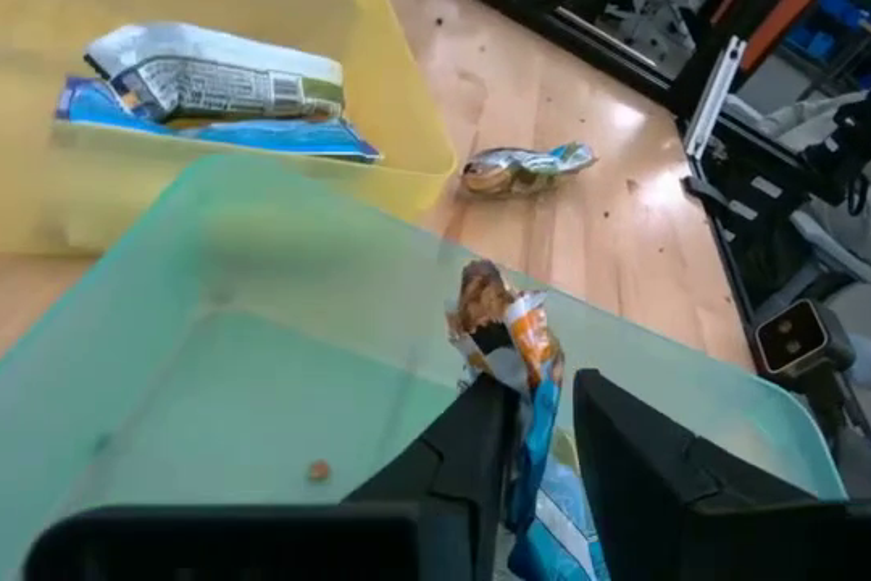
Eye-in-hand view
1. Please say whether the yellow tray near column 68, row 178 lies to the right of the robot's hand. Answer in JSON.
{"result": false}
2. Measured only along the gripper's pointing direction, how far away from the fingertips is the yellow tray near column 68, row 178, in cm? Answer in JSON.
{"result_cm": 7.1}
